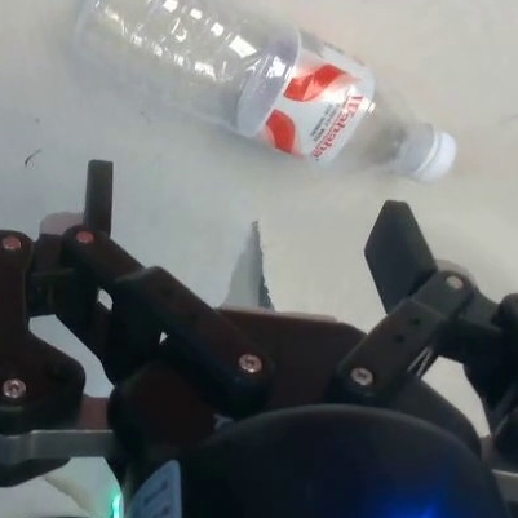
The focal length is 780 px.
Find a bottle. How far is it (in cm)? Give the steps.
Pixel: (253, 66)
Opposite edges: (78, 12), (457, 146)
Size in pixels = √((457 − 78)² + (146 − 12)²) = 402 px
Actual size ≈ 23.2 cm
Depth = focal length × actual size / size in pixels = 780 × 23.2 / 402 = 45.0 cm
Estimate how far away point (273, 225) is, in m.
0.534
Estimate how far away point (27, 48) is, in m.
0.463
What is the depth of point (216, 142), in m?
0.499
